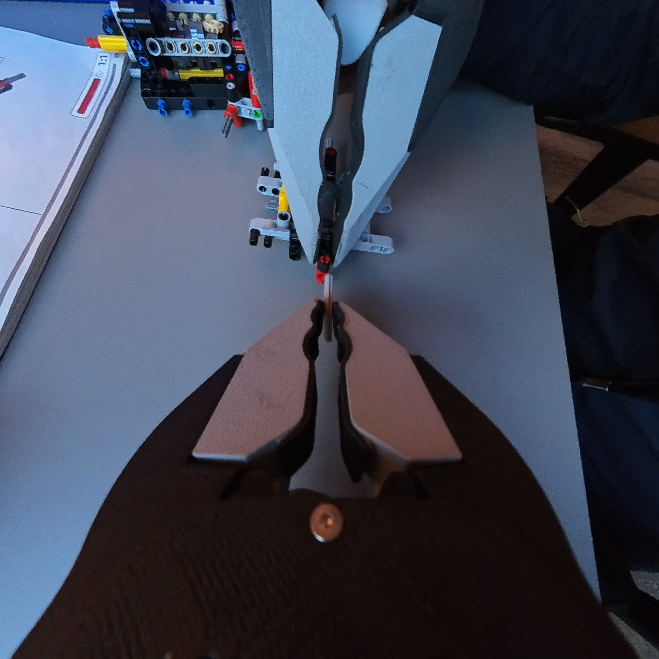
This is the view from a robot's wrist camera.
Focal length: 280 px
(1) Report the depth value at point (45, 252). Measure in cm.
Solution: 15.2 cm
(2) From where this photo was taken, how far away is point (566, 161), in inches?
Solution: 49.3 in
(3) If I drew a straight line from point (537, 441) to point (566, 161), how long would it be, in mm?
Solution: 1657 mm
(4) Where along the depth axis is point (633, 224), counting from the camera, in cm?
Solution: 24.9 cm
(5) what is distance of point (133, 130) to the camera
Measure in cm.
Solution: 18.5 cm
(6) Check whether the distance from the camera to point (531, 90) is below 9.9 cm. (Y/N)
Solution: N
